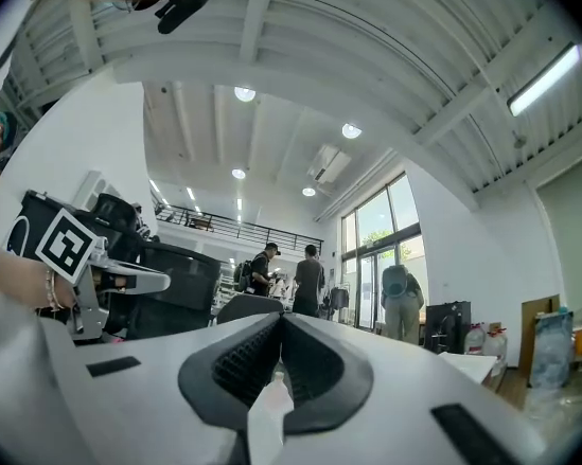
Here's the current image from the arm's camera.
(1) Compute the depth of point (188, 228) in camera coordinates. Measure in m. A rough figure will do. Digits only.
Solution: 5.6
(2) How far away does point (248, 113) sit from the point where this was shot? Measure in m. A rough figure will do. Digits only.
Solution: 4.5
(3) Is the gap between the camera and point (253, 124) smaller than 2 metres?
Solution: no
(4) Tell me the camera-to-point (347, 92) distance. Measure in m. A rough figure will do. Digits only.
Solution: 1.2
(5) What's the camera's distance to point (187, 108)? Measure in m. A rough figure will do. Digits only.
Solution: 4.1
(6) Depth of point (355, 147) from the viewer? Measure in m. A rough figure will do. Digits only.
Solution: 4.9
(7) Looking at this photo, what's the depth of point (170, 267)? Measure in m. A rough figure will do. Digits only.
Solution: 0.7
